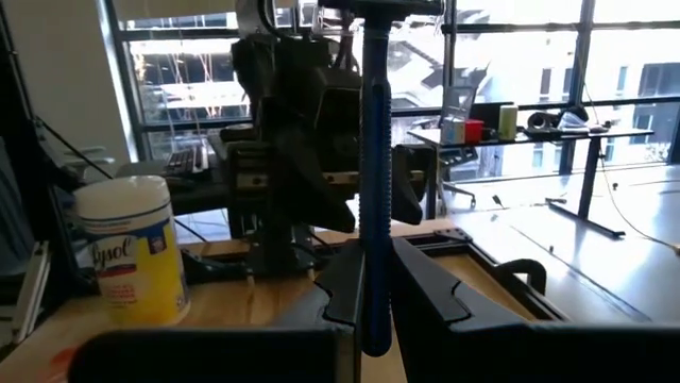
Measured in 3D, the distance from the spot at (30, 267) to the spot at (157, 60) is 3.12 metres.
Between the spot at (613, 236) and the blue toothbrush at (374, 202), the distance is 3.28 metres.
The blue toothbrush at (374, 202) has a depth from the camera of 0.10 metres.
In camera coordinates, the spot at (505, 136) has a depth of 2.33 metres.
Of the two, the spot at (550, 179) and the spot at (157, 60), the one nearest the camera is the spot at (157, 60).
